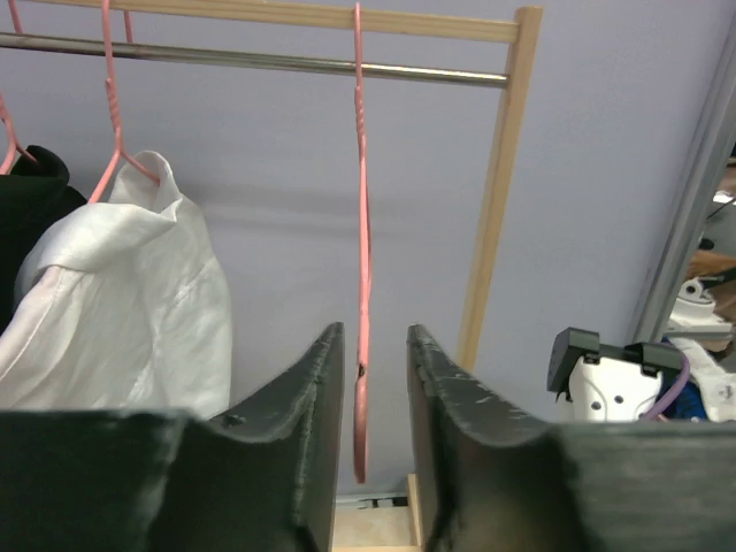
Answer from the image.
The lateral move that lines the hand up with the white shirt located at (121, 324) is sixteen centimetres left.
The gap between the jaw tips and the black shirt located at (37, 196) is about twenty-five centimetres.
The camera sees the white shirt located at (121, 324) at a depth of twenty-nine centimetres.
